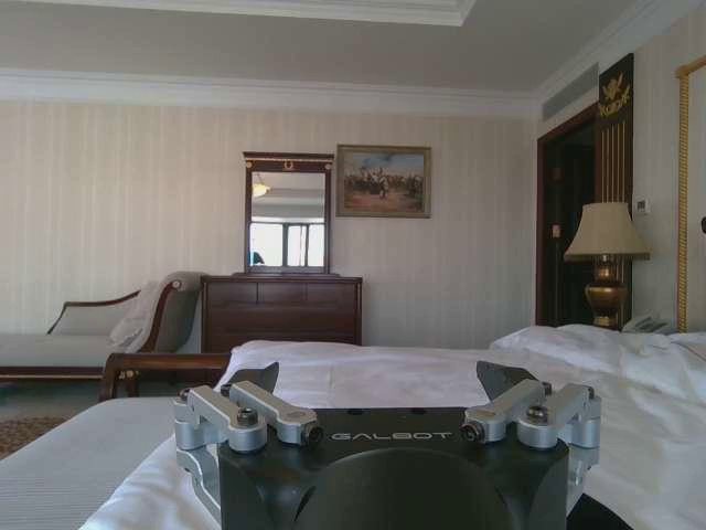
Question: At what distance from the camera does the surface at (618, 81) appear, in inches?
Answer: 107.5in

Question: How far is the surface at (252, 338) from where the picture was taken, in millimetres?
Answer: 3135mm

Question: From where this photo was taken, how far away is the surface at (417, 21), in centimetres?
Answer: 275.1cm

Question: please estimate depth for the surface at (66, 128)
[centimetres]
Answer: 350.5cm

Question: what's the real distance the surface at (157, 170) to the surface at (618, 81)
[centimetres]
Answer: 341.8cm

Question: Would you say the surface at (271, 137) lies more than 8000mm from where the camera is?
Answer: No

